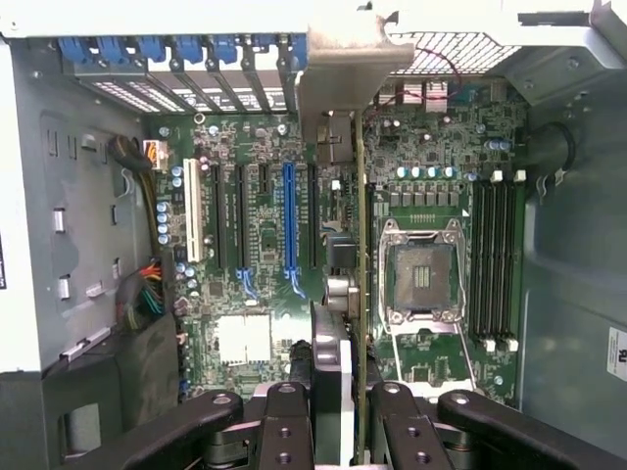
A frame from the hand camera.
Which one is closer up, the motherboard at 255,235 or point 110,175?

That's point 110,175.

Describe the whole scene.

The view looks down into an open computer case with a green circuit board inside. The board has expansion slots on the left, including a white one and a blue one, and a processor socket beside long dark memory slots on the right. Black gripper fingers reach in from the bottom edge.

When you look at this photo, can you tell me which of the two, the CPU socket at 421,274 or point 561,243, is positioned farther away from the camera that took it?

Farther: the CPU socket at 421,274

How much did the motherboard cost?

The photo can't show that.

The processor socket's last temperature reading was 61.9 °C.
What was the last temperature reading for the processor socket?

The last reading for the processor socket was 61.9 °C.

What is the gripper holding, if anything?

It appears to be holding a thin circuit card, seen edge-on, with a metal bracket at its far end.

